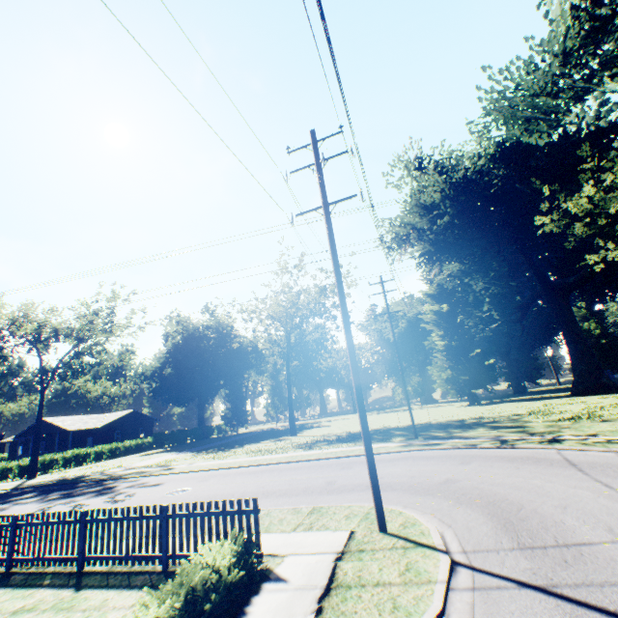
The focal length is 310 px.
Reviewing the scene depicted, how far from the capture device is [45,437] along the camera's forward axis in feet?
166

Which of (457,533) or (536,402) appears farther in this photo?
(536,402)

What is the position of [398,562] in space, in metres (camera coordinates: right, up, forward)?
(1.65, -4.68, 5.70)

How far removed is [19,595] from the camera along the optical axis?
6742 millimetres

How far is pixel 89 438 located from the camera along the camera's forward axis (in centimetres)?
4794

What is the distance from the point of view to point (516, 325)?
47750 mm

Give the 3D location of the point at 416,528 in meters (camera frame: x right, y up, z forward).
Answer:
(2.44, -4.98, 7.01)

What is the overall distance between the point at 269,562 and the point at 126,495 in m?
13.3

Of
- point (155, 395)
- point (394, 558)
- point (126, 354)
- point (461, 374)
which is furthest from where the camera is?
point (155, 395)

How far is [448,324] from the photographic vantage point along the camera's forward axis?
53.3m

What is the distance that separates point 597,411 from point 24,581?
30708 mm

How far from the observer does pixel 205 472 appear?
19641 mm

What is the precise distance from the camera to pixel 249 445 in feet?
109

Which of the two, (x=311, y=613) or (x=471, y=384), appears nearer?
(x=311, y=613)

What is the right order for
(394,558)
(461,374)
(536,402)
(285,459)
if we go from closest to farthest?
(394,558)
(285,459)
(536,402)
(461,374)

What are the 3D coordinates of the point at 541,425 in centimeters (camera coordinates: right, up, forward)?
(1463, -733, 1947)

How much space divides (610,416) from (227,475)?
76.9ft

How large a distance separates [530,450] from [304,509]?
10.4m

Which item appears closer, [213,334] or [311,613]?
[311,613]

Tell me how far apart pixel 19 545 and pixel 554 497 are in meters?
14.2

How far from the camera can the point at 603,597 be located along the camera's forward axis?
4258 millimetres

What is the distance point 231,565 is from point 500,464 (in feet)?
34.7

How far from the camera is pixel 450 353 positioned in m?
50.9
